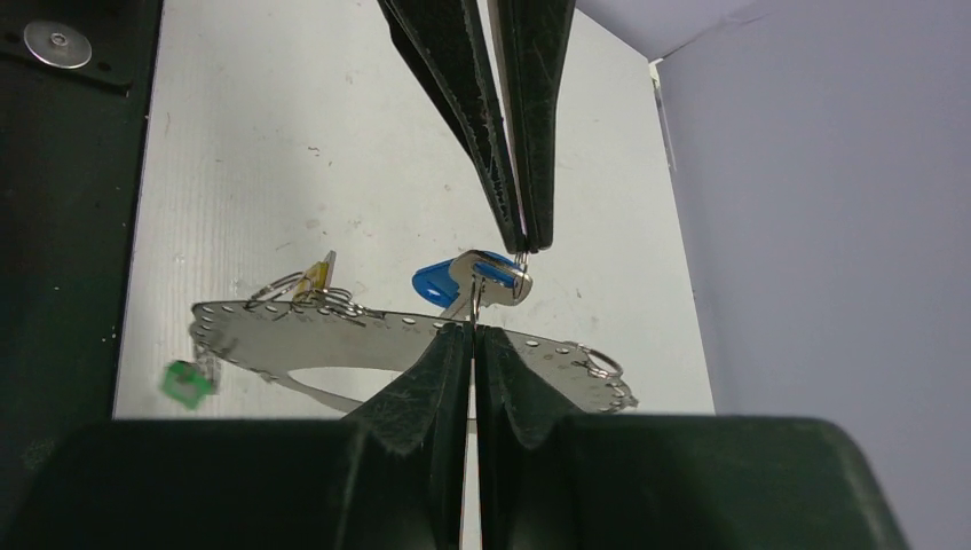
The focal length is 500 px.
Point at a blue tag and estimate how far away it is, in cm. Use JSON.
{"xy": [433, 283], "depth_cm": 15.9}
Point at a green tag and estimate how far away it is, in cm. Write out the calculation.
Location: (187, 386)
Edge pixels: (166, 370), (204, 396)
Apparent size = sqrt((204 - 166)^2 + (396 - 370)^2) = 46 px
True size: about 2.5 cm
Distance from the camera = focal length * true size / apparent size = 500 * 2.5 / 46 = 27.2 cm
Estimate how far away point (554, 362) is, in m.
0.160
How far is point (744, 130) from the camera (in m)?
0.764
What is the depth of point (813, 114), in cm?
68.9
